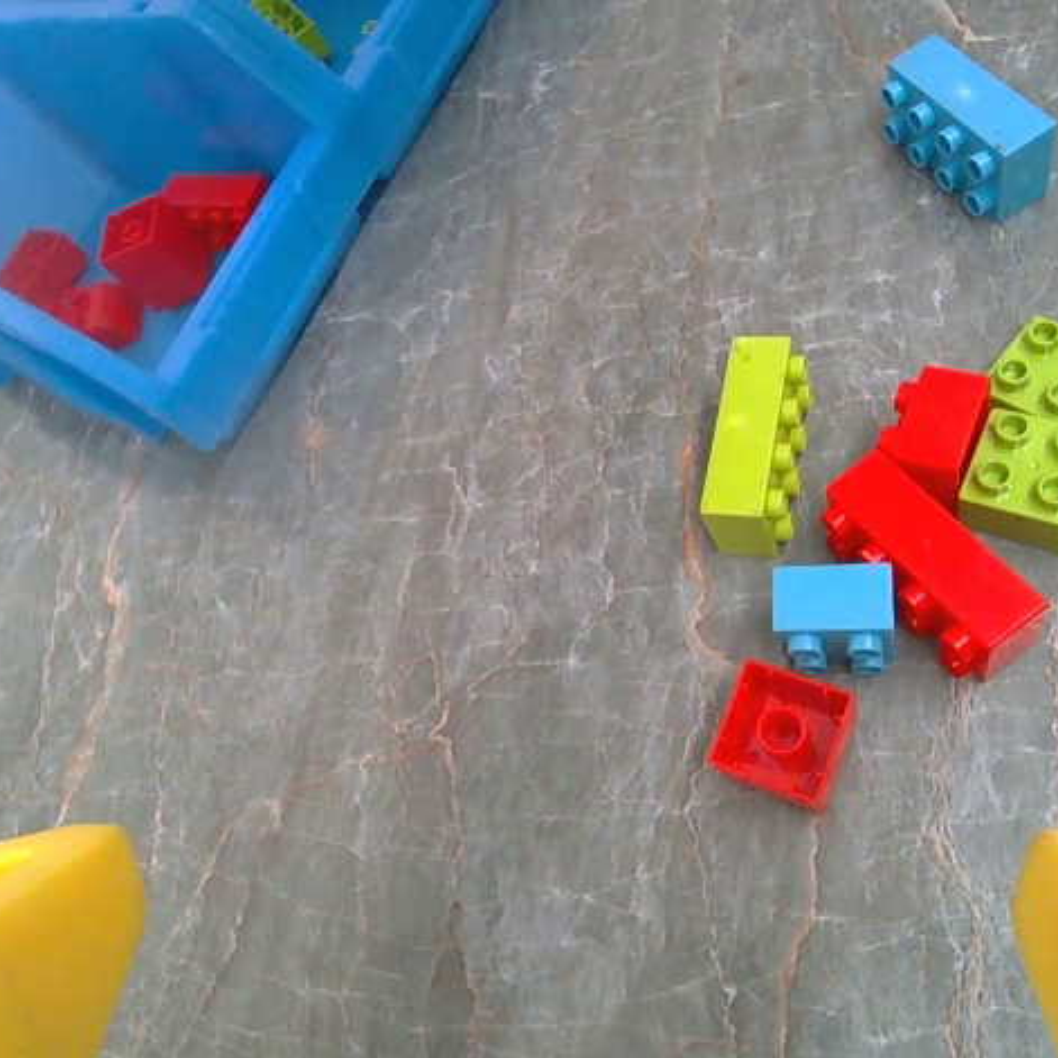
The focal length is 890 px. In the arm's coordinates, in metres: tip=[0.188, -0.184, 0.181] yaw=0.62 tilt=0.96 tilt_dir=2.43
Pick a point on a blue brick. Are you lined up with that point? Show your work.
Blue brick: at (958, 122)
Where the gripper would land if it went straight down: (787, 937)
Gap right in the image ≈ 0.087 m
Gap up in the image ≈ 0.245 m
Image right, in the arm's axes = (cos(yaw), sin(yaw)) = (cos(0.62), sin(0.62)) = (0.814, 0.581)
Image up, in the arm's axes = (-sin(yaw), cos(yaw)) = (-0.581, 0.814)
Move = gap right × image right + gap up × image up = 0.087 × (0.814, 0.581) + 0.245 × (-0.581, 0.814) = (-0.072, 0.250) m
Target = tip + move = (0.188, -0.184) + (-0.072, 0.250) = (0.116, 0.066) m
Length of the move = √((-0.072)² + 0.250²) = 0.260 m
Lined up (within 0.02 m)? 0.260 ≥ 0.02, so no
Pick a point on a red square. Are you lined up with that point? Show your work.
Red square: at (787, 728)
Where the gripper would land if it went straight down: (787, 937)
Gap right in the image ≈ 0.008 m
Gap up in the image ≈ 0.054 m
Image right, in the arm's axes = (cos(yaw), sin(yaw)) = (cos(0.62), sin(0.62)) = (0.814, 0.581)
Image up, in the arm's axes = (-sin(yaw), cos(yaw)) = (-0.581, 0.814)
Move = gap right × image right + gap up × image up = 0.008 × (0.814, 0.581) + 0.054 × (-0.581, 0.814) = (-0.025, 0.049) m
Target = tip + move = (0.188, -0.184) + (-0.025, 0.049) = (0.163, -0.135) m
Length of the move = √((-0.025)² + 0.049²) = 0.055 m
Lined up (within 0.02 m)? 0.055 ≥ 0.02, so no
